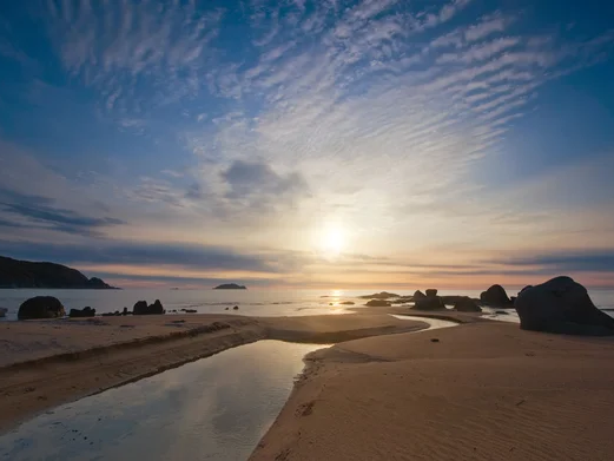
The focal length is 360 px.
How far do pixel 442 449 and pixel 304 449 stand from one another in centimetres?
298

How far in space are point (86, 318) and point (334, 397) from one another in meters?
34.8

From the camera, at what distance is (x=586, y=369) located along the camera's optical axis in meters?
13.7

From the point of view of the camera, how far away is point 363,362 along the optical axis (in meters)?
19.3

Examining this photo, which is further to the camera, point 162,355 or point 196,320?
point 196,320

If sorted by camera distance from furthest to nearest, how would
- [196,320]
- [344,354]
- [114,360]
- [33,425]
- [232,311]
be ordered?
[232,311], [196,320], [344,354], [114,360], [33,425]

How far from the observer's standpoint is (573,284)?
28.6 meters

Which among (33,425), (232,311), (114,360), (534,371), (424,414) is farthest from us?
(232,311)

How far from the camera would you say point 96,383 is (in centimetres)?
1549

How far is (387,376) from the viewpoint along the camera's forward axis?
45.6ft

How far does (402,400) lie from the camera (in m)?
10.7

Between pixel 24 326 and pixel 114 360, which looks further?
pixel 24 326

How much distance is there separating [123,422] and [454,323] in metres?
40.7

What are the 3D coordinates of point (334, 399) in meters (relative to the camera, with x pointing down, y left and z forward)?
(5.49, -0.90, 11.58)

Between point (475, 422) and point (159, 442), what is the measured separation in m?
8.05

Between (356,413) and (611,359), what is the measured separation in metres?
14.8

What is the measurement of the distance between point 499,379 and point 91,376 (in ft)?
54.4

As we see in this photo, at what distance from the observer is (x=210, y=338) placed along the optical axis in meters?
27.3

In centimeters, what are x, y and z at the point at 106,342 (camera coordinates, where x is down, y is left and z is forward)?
(607, 1078, 1974)

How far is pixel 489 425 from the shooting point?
837cm

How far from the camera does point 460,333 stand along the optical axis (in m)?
29.0

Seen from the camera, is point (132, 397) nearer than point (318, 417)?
No

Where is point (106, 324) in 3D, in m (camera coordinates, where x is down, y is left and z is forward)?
(7.78, 16.39, 30.00)
